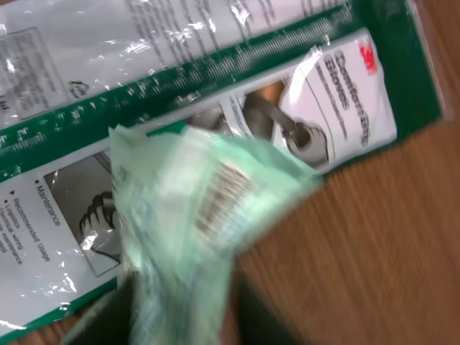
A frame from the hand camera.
Measure the gap from the fingertips to the package at column 0, row 243. Give it in cm. Digits only.
Answer:
8.7
